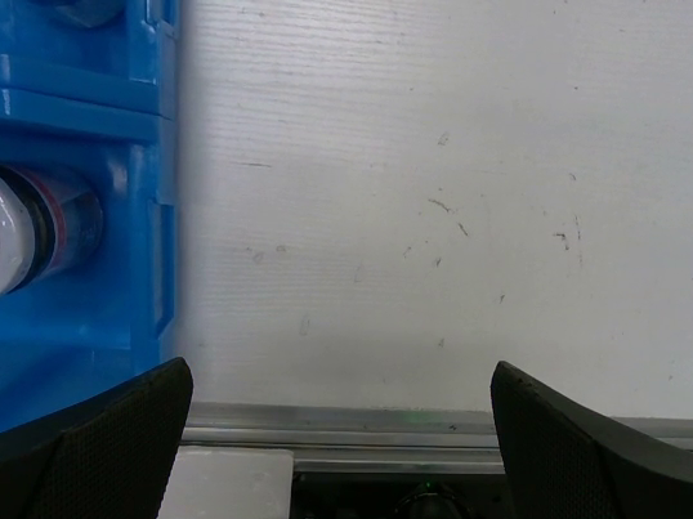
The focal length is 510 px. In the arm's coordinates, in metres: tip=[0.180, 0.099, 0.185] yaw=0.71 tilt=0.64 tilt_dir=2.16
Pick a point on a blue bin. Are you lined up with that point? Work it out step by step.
Blue bin: pixel (35, 350)
Where the gripper would land if it went straight down: (327, 273)
Offset right in the image: about -0.176 m
Offset up in the image: about -0.042 m
Image right, in the arm's axes = (cos(yaw), sin(yaw)) = (cos(0.71), sin(0.71)) = (0.758, 0.652)
Image up, in the arm's axes = (-sin(yaw), cos(yaw)) = (-0.652, 0.758)
Move = offset right * image right + offset up * image up = -0.176 * (0.758, 0.652) + (-0.042) * (-0.652, 0.758) = (-0.106, -0.147) m
Goal = tip + move = (0.180, 0.099) + (-0.106, -0.147) = (0.074, -0.048) m
Distance to move = sqrt((-0.106)^2 + (-0.147)^2) = 0.181 m
Lined up (within 0.02 m)? 0.181 >= 0.02, so no
